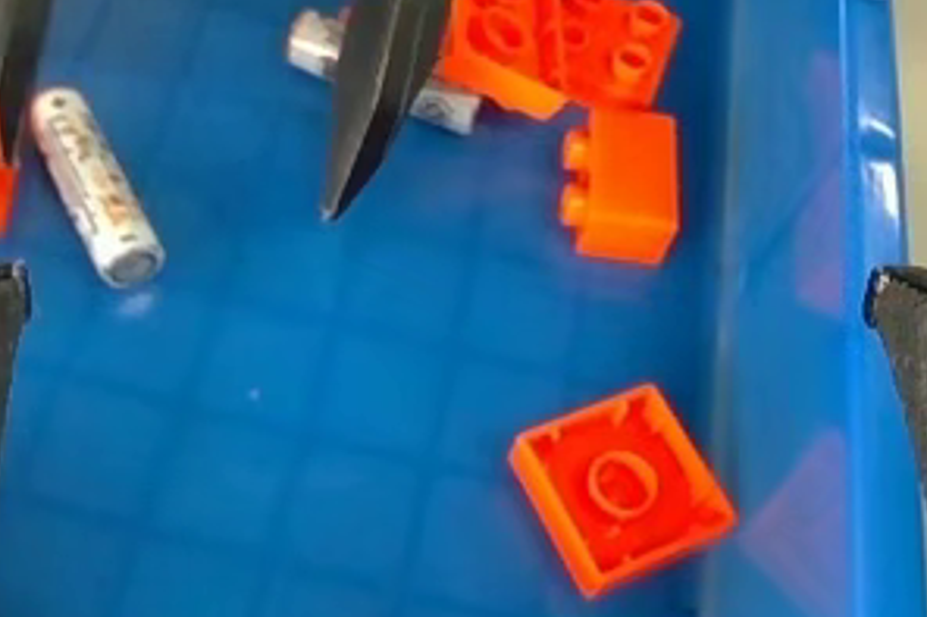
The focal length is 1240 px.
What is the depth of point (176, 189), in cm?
26.5
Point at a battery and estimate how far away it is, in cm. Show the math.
Location: (92, 183)
Endpoints: (45, 90), (142, 284)
Size in pixels = sqrt((142 - 45)^2 + (284 - 90)^2) = 217 px
Actual size ≈ 4.8 cm
Distance from the camera = focal length * actual size / size in pixels = 1240 * 4.8 / 217 = 27.4 cm
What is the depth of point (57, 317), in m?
0.25
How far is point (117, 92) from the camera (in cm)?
27.8
